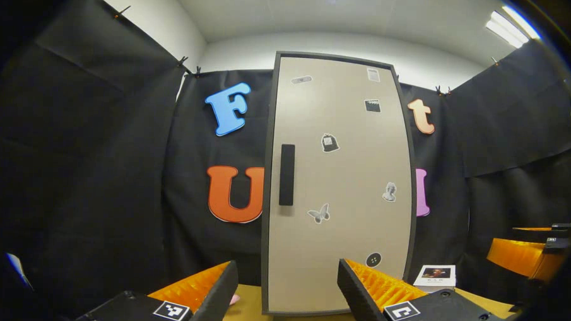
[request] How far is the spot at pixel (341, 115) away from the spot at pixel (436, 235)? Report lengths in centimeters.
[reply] 98.2 centimeters.
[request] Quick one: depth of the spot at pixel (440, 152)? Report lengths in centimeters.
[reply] 94.9 centimeters.
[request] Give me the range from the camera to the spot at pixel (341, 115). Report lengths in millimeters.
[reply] 502 millimeters.
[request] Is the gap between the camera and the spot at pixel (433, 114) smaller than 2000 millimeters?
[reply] Yes.
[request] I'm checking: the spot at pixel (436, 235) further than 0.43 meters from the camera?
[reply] Yes.
